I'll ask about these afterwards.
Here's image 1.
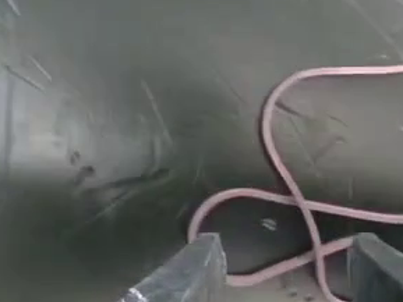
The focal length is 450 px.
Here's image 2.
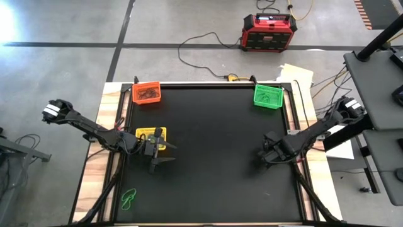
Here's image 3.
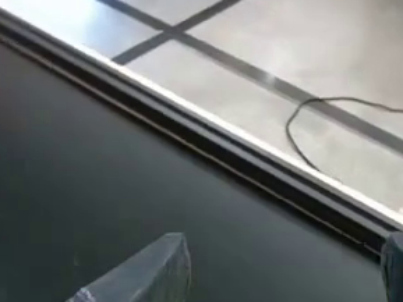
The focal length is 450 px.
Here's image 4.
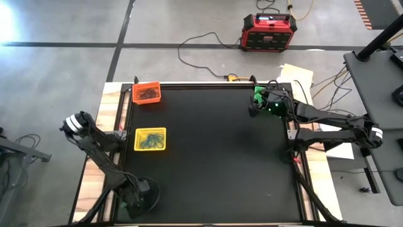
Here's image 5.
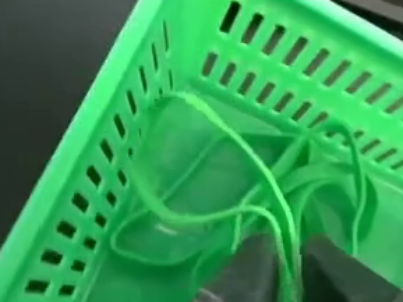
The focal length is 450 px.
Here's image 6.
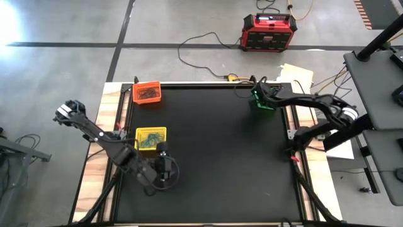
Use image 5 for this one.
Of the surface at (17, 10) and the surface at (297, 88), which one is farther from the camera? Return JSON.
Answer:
{"result": "surface at (17, 10)"}
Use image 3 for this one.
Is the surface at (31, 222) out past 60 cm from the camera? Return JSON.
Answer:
{"result": false}
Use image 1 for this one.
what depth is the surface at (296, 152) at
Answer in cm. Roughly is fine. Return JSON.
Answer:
{"result_cm": 14}
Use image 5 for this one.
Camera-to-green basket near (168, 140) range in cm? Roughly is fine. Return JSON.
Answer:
{"result_cm": 16}
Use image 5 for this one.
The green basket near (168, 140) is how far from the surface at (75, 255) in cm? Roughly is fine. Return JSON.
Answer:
{"result_cm": 5}
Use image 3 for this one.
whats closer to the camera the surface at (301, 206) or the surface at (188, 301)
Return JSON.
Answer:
{"result": "surface at (188, 301)"}
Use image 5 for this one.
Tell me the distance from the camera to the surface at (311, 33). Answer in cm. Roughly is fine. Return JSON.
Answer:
{"result_cm": 13}
